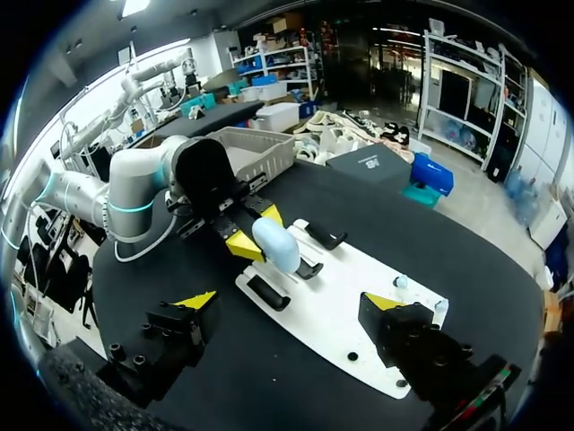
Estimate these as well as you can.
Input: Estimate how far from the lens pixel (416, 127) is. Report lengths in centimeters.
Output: It's about 235.5 cm away.
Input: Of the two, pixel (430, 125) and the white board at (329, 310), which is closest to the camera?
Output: The white board at (329, 310), it seems.
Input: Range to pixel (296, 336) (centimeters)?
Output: Estimated at 21.0 cm.
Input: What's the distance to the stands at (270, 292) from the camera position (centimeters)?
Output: The stands at (270, 292) sits about 23.1 cm away.
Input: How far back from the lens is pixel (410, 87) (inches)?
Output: Around 92.6 in.
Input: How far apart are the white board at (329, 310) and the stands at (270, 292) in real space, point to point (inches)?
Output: The distance is about 3.2 in.
